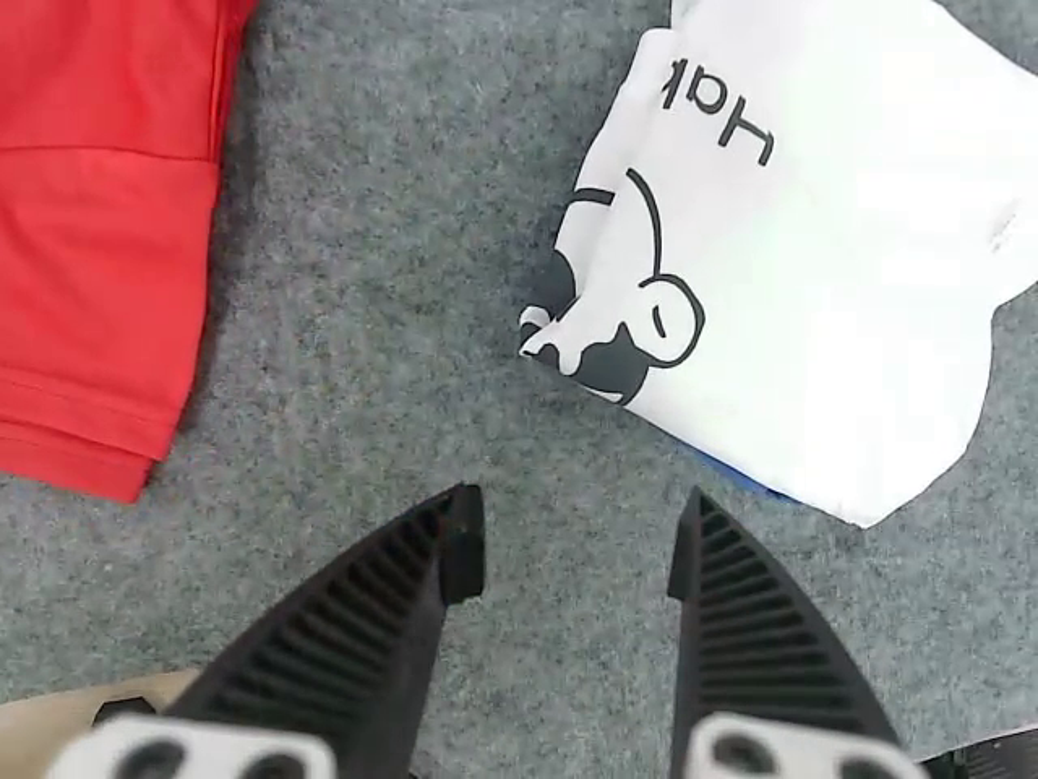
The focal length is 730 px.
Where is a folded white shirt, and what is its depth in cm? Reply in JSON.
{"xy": [811, 245], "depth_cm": 22.5}
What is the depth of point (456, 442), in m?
0.263
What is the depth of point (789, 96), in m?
0.223
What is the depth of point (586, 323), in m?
0.213
